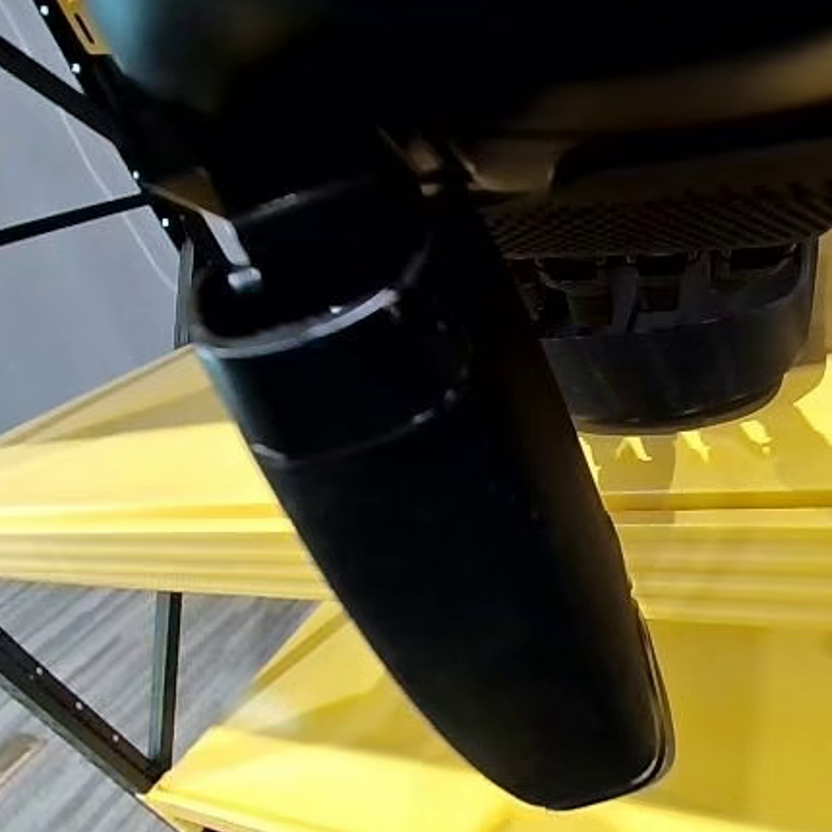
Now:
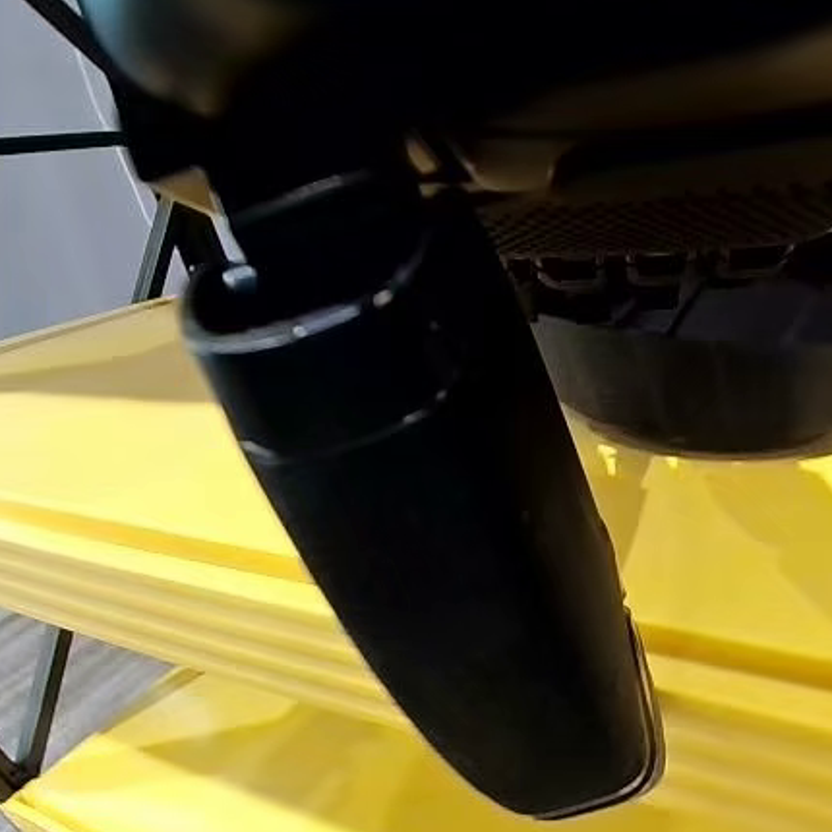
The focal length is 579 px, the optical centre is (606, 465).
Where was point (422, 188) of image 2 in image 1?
on the gripper
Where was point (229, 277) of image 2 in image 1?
on the gripper
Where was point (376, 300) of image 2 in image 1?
on the gripper
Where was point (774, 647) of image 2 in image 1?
[803, 493]
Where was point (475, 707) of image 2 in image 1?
on the gripper
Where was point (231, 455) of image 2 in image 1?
hidden
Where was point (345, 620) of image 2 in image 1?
on the gripper
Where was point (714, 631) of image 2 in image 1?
[753, 492]
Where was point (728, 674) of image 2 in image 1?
[769, 521]
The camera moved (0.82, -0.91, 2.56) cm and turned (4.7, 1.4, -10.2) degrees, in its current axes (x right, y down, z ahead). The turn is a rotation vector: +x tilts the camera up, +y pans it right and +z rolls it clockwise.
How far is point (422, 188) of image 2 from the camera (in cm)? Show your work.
Same point in image 1: it moves with the camera, so can't triangulate
Estimated depth ≈ 5.9 cm
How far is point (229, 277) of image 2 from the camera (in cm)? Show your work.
Same point in image 1: it moves with the camera, so can't triangulate
Estimated depth ≈ 5.6 cm
